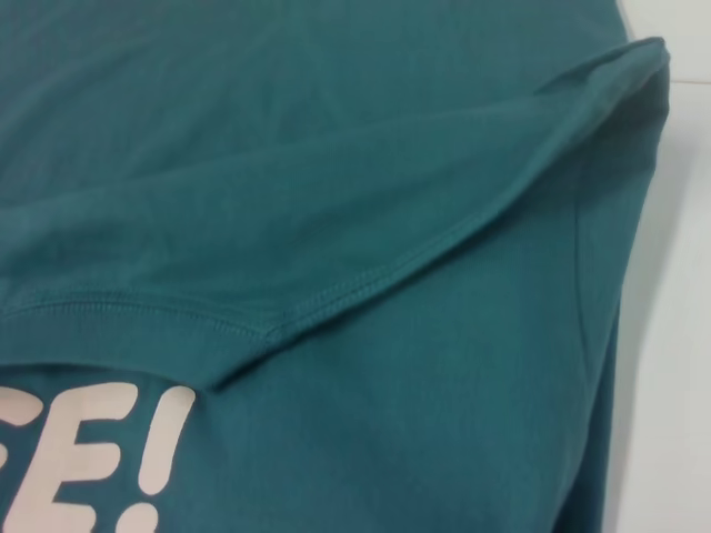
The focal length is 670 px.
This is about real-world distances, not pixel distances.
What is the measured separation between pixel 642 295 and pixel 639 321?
1.0cm

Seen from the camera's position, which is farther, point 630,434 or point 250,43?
point 250,43

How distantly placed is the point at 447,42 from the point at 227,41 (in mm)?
110

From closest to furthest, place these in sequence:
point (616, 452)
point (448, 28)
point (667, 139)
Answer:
point (616, 452) → point (667, 139) → point (448, 28)

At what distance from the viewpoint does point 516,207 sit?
246 mm

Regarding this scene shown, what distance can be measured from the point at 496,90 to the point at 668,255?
105mm

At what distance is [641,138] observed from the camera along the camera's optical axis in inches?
10.26

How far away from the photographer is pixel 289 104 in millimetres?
308

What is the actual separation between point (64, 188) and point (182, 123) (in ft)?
0.19

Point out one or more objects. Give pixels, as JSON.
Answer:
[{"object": "blue shirt", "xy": [332, 166]}]

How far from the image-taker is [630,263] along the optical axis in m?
0.24

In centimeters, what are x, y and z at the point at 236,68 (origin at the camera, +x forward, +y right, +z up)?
(32.7, -6.1, 9.7)

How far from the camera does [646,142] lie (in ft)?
0.85

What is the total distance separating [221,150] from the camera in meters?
0.30

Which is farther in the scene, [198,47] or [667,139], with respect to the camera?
[198,47]

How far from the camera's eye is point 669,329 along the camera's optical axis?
0.731 feet

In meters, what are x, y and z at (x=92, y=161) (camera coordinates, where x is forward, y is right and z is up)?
(0.303, -0.120, 0.048)

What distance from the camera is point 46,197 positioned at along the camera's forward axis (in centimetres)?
29.3
